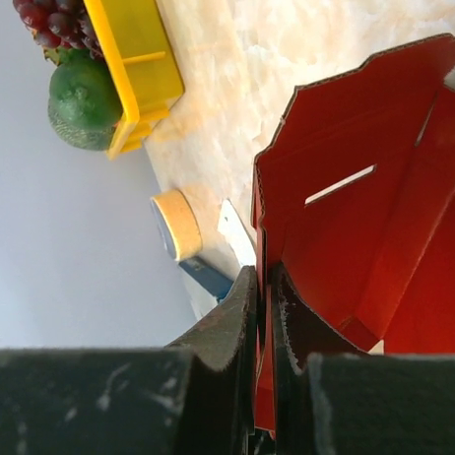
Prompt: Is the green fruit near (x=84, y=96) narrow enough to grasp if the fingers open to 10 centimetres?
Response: Yes.

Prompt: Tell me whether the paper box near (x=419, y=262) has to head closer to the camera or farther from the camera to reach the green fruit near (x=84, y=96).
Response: Farther.

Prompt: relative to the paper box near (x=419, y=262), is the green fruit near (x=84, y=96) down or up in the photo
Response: Up.

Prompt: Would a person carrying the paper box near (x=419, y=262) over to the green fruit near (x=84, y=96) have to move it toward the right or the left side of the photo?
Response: Left.

